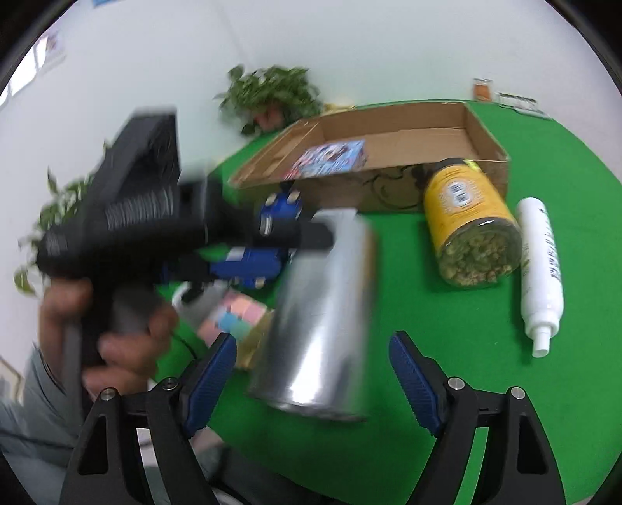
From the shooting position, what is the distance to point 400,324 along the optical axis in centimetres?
20.9

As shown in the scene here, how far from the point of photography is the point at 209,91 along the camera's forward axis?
0.778 meters

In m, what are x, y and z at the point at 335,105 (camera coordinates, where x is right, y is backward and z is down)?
(0.112, -0.941, -0.778)

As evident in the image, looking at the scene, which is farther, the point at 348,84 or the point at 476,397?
the point at 348,84

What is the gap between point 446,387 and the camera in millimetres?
71

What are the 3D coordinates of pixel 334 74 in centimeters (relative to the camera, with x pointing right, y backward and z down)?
(10.1, -80.9, -87.4)

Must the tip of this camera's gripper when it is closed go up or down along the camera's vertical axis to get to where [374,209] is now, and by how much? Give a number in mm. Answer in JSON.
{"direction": "up", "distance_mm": 118}

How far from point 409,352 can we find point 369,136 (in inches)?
23.05

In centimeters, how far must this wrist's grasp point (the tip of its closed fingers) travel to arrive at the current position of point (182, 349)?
24.0

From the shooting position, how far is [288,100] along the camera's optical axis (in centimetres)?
90.7

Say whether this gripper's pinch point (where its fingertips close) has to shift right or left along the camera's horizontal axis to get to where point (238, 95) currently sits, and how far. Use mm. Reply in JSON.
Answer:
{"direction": "left", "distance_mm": 336}

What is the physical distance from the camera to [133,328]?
11.0 cm

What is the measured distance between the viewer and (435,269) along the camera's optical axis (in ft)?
0.765

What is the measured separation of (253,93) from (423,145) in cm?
86.1

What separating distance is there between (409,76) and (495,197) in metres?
0.929

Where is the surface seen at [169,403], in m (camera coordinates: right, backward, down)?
(-0.049, -0.062, 0.047)

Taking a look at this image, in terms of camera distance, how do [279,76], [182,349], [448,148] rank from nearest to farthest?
[182,349] → [448,148] → [279,76]

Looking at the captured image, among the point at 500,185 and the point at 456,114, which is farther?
the point at 456,114

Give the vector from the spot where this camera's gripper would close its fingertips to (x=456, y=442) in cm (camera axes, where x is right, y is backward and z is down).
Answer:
(4.2, 8.2, 1.6)

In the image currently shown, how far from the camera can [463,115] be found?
0.397 metres

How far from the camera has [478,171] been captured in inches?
7.37

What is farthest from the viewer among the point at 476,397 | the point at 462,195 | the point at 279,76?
the point at 279,76

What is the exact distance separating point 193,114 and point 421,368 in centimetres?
114.1

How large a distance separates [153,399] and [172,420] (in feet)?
0.047

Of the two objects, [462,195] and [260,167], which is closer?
[462,195]

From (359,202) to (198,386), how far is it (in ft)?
0.976

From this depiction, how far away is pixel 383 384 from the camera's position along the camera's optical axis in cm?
17.8
